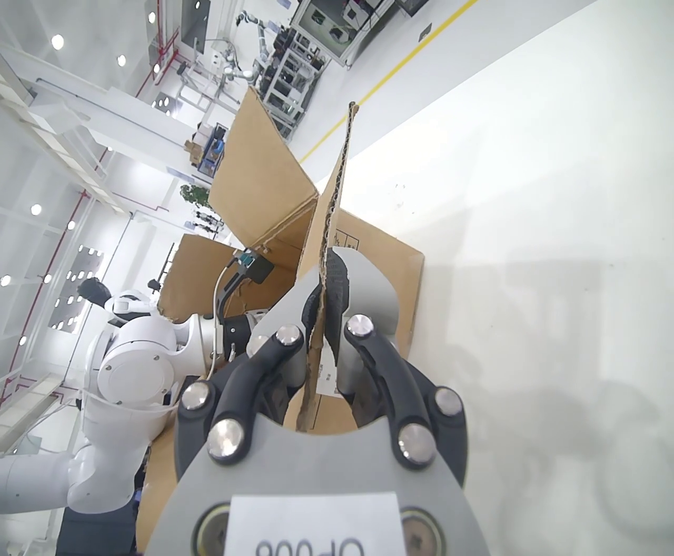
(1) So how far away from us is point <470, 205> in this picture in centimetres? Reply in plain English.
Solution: The camera is 29 centimetres from point <470, 205>.
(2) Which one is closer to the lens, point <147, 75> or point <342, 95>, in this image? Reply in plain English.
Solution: Going with point <342, 95>.
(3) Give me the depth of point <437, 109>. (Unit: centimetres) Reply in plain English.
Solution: It's 40 centimetres away.
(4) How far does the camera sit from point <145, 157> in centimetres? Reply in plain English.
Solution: It's roughly 577 centimetres from the lens.
